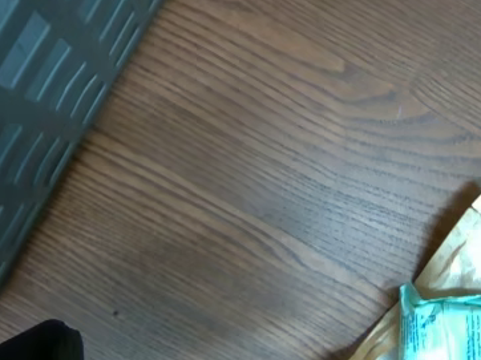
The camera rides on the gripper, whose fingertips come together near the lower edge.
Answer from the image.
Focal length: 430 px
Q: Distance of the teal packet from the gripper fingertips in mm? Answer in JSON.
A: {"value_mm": 189}
